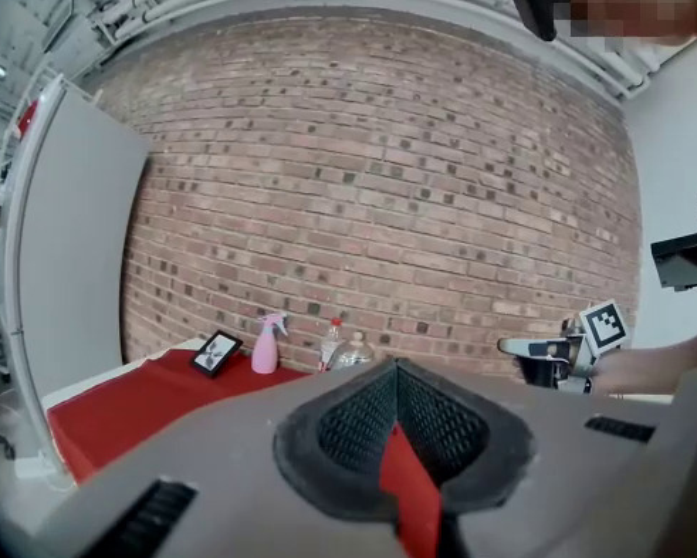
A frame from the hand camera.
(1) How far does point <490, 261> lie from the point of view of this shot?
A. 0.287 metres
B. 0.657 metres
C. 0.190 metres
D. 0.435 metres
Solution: B
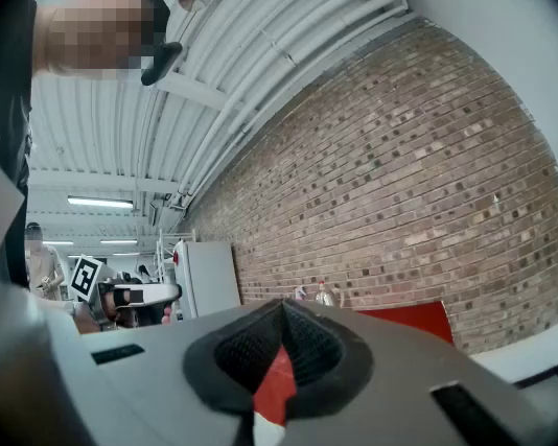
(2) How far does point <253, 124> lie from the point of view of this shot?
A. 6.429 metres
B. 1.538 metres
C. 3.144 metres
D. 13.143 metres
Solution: B
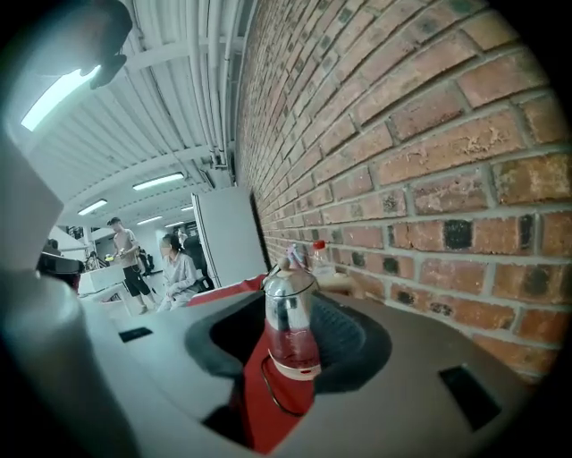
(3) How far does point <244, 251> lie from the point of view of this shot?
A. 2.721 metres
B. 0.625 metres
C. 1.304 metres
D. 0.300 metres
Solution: C
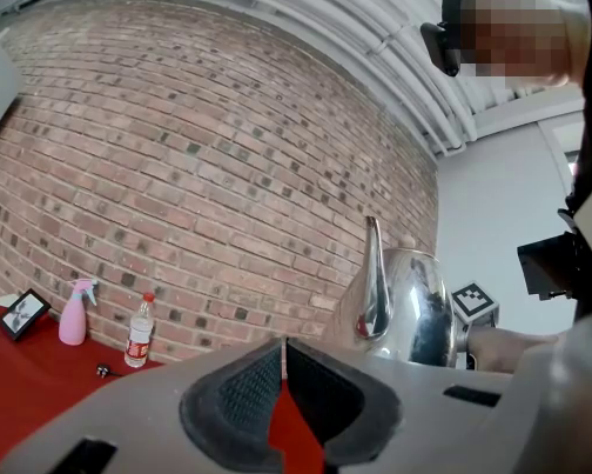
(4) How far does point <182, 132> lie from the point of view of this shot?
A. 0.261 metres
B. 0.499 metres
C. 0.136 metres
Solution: B
